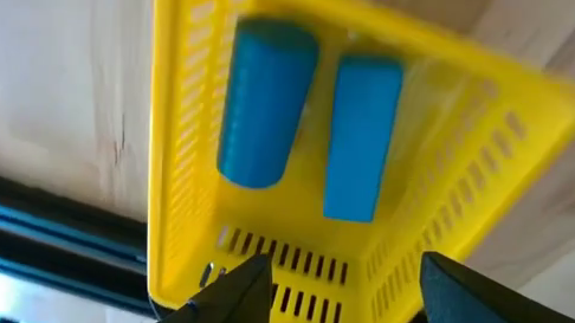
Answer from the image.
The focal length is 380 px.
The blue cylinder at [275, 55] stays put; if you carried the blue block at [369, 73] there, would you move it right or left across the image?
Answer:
left
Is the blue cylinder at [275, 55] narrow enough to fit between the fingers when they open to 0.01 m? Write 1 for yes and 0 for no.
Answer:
0
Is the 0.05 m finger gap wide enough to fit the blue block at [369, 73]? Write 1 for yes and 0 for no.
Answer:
1
